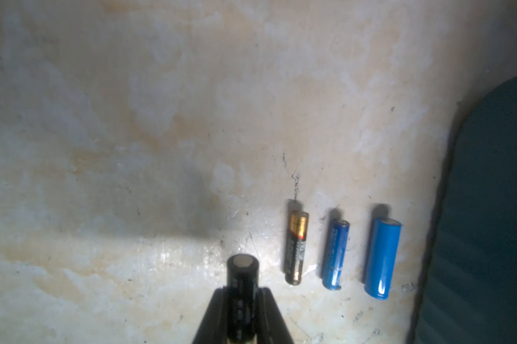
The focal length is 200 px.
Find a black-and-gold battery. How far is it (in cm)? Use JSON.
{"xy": [300, 217], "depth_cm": 11.8}
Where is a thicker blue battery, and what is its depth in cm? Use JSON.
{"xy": [387, 227], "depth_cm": 12.3}
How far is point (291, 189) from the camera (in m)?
0.12
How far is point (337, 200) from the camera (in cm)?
12.8
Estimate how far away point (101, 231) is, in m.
0.12
